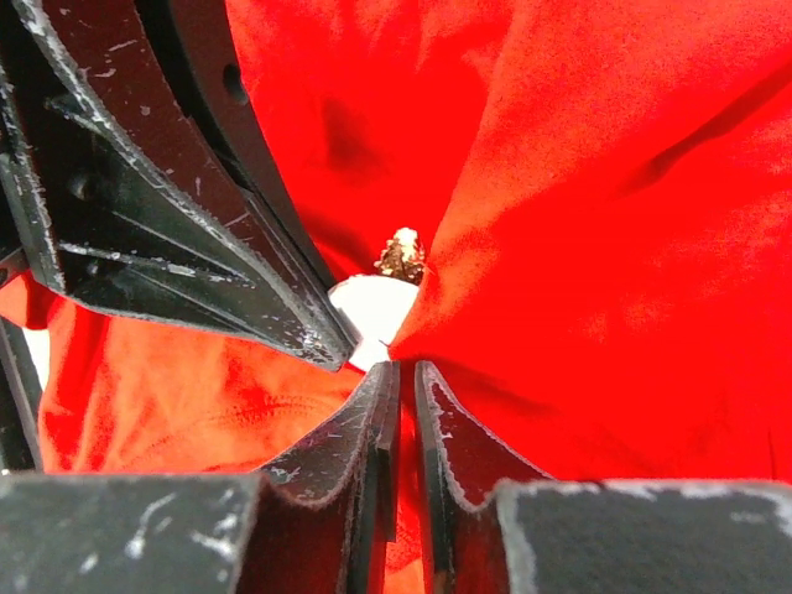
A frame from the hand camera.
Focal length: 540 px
Where along the depth axis is the clothing, counting from the camera? 14.2 cm
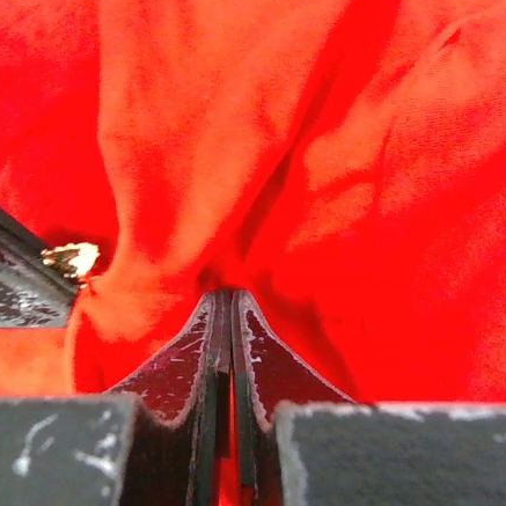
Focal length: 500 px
Where along the depth axis is the cloth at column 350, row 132, counting from the camera? 14.5 cm
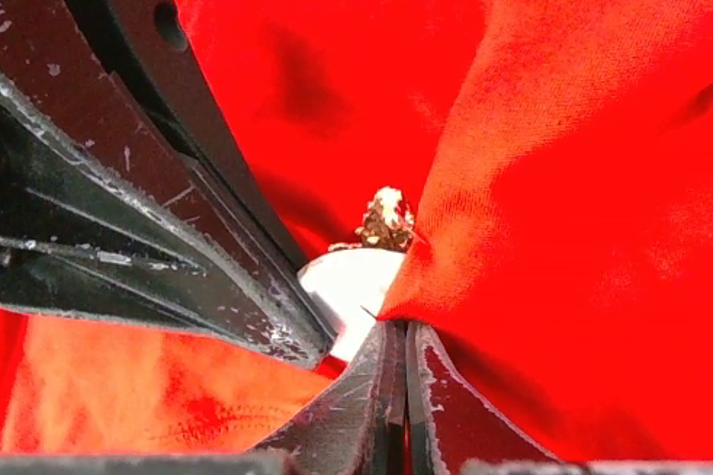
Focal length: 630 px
Where along the depth axis is the clothing, counting from the camera? 13.1 cm
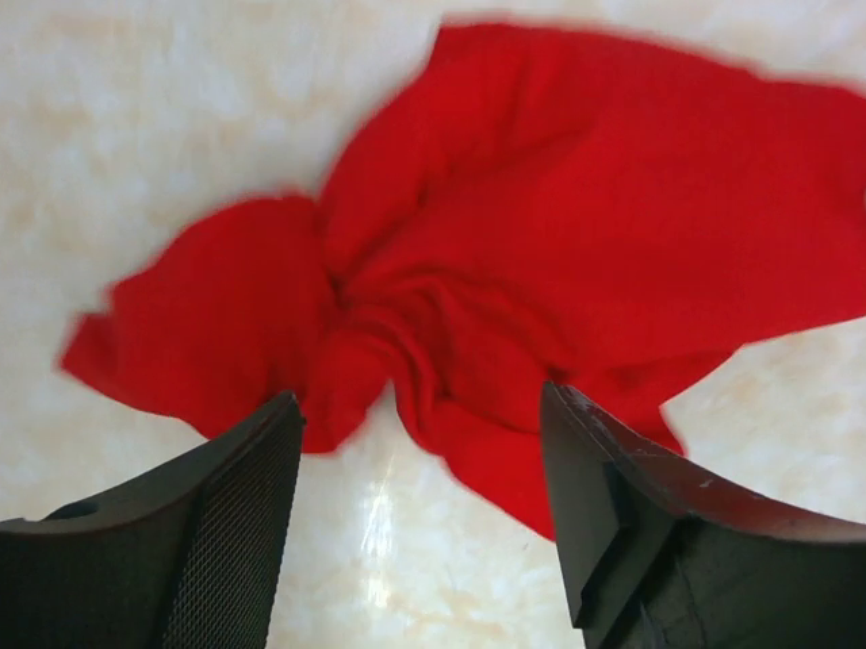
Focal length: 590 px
Where along the depth axis is the cloth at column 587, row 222, counting from the camera? 32.8 cm
